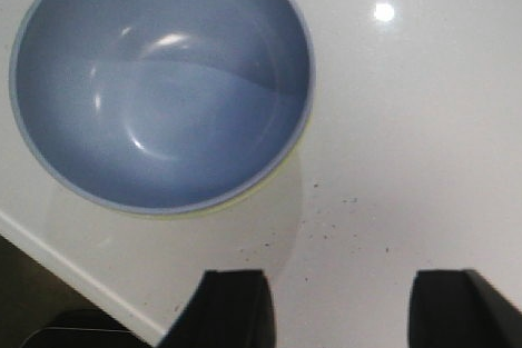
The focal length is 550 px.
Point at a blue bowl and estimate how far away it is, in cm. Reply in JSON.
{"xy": [161, 61], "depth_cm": 31.0}
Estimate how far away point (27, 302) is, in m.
1.04
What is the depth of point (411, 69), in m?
0.33
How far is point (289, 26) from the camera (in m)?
0.27
